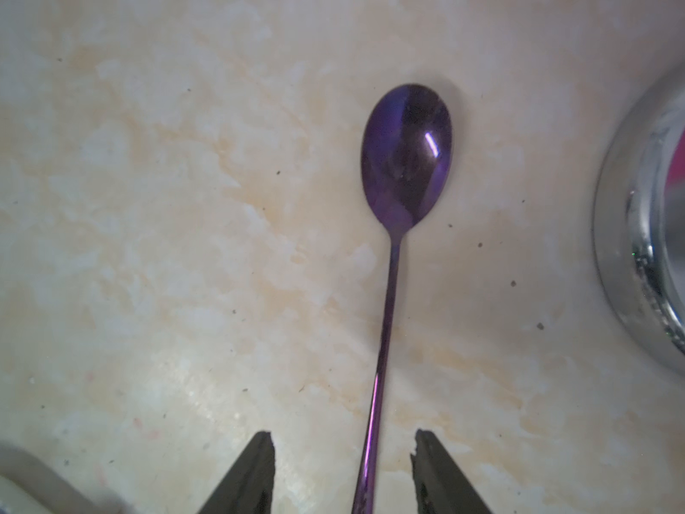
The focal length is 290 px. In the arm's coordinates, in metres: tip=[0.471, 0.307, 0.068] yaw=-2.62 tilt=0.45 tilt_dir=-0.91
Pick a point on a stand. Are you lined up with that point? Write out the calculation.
Stand: pixel (653, 266)
Where the gripper would land: (365, 373)
Offset right in the picture ≈ 0.112 m
Offset up in the picture ≈ 0.050 m
Picture right, in the arm's axes = (cos(yaw), sin(yaw)) = (cos(-2.62), sin(-2.62)) = (-0.867, -0.498)
Picture up, in the arm's axes = (-sin(yaw), cos(yaw)) = (0.498, -0.867)
Move = offset right × picture right + offset up × picture up = 0.112 × (-0.867, -0.498) + 0.050 × (0.498, -0.867) = (-0.072, -0.099) m
Goal = tip + move = (0.471, 0.307) + (-0.072, -0.099) = (0.399, 0.208) m
Length of the move = √((-0.072)² + (-0.099)²) = 0.122 m
Lined up (within 0.02 m)? 0.122 ≥ 0.02, so no
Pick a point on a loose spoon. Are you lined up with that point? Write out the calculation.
Loose spoon: pixel (407, 150)
Where the gripper would land: (365, 373)
Offset right in the picture ≈ 0.018 m
Offset up in the picture ≈ 0.097 m
Picture right, in the arm's axes = (cos(yaw), sin(yaw)) = (cos(-2.62), sin(-2.62)) = (-0.867, -0.498)
Picture up, in the arm's axes = (-sin(yaw), cos(yaw)) = (0.498, -0.867)
Move = offset right × picture right + offset up × picture up = 0.018 × (-0.867, -0.498) + 0.097 × (0.498, -0.867) = (0.033, -0.093) m
Goal = tip + move = (0.471, 0.307) + (0.033, -0.093) = (0.504, 0.214) m
Length of the move = √(0.033² + (-0.093)²) = 0.099 m
Lined up (within 0.02 m)? 0.099 ≥ 0.02, so no
